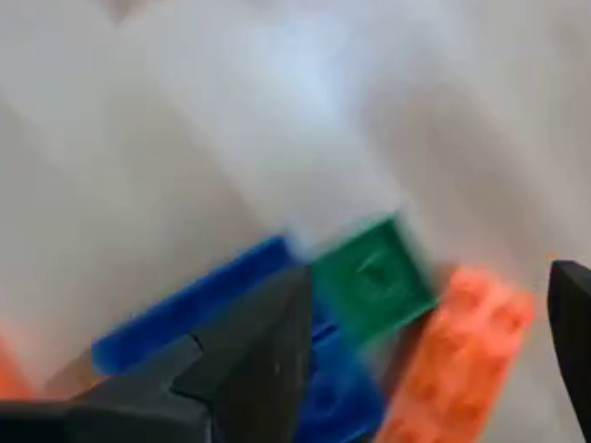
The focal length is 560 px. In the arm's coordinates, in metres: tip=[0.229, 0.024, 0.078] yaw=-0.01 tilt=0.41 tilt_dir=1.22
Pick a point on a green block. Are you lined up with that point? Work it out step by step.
Green block: pixel (371, 276)
Spot straight below the gripper: (375, 259)
Offset right in the picture: about -0.002 m
Offset up in the picture: about -0.006 m
Picture right, in the arm's axes = (cos(yaw), sin(yaw)) = (cos(-0.01), sin(-0.01)) = (1.000, -0.010)
Picture up, in the arm's axes = (-sin(yaw), cos(yaw)) = (0.010, 1.000)
Move = offset right * picture right + offset up * picture up = -0.002 * (1.000, -0.010) + (-0.006) * (0.010, 1.000) = (-0.002, -0.006) m
Goal = tip + move = (0.229, 0.024) + (-0.002, -0.006) = (0.227, 0.018) m
Distance to move = sqrt((-0.002)^2 + (-0.006)^2) = 0.006 m
Lined up (within 0.02 m)? 0.006 < 0.02, so yes
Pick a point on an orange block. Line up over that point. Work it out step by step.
Orange block: pixel (457, 366)
Spot straight below the gripper: (375, 259)
Offset right in the picture: about 0.025 m
Offset up in the picture: about -0.035 m
Picture right, in the arm's axes = (cos(yaw), sin(yaw)) = (cos(-0.01), sin(-0.01)) = (1.000, -0.010)
Picture up, in the arm's axes = (-sin(yaw), cos(yaw)) = (0.010, 1.000)
Move = offset right * picture right + offset up * picture up = 0.025 * (1.000, -0.010) + (-0.035) * (0.010, 1.000) = (0.025, -0.035) m
Goal = tip + move = (0.229, 0.024) + (0.025, -0.035) = (0.254, -0.011) m
Distance to move = sqrt(0.025^2 + (-0.035)^2) = 0.043 m
Lined up already (within 0.02 m)? 0.043 >= 0.02, so no
